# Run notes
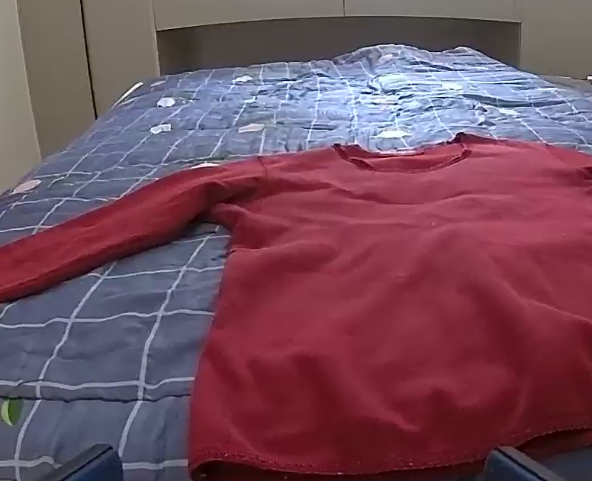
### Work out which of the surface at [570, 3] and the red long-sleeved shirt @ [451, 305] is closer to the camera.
red long-sleeved shirt @ [451, 305]

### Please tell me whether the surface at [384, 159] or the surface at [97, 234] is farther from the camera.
surface at [384, 159]

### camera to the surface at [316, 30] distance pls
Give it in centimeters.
215.2

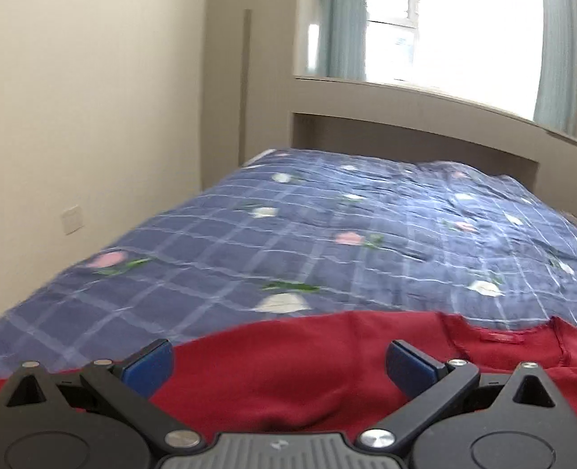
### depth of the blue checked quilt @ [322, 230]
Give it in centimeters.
54.0

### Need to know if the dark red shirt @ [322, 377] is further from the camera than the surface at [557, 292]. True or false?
False

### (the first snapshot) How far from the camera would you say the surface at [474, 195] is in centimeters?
54.8

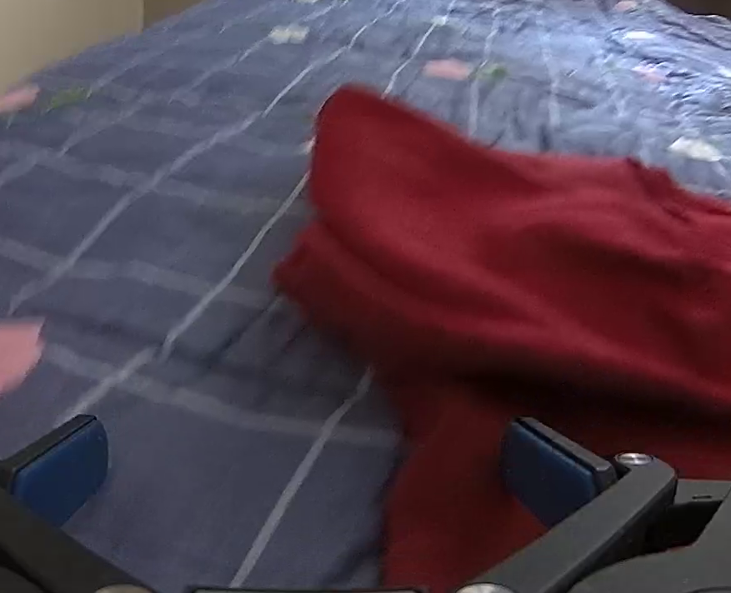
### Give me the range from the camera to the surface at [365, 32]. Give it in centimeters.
59.6

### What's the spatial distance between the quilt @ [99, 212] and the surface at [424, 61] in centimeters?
36.3

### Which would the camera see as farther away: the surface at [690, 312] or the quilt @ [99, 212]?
quilt @ [99, 212]

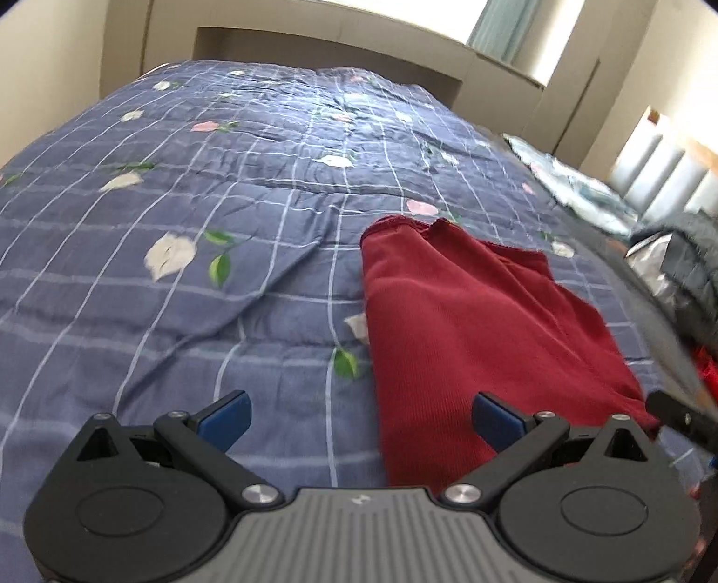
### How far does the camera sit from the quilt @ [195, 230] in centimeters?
28.1

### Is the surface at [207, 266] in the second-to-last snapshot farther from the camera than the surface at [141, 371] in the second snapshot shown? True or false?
True

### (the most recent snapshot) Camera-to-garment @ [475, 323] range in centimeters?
21.6

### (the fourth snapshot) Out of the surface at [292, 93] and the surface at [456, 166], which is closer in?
surface at [456, 166]

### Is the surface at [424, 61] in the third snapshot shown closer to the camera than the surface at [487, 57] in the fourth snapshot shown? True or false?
True

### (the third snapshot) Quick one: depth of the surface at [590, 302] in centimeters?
22.0

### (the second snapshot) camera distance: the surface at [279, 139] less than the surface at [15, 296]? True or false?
False

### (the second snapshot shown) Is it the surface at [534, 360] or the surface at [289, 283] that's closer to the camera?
surface at [534, 360]

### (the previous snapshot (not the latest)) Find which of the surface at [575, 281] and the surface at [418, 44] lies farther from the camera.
surface at [418, 44]

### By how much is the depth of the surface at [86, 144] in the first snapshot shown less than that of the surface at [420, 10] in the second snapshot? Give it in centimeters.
88.7

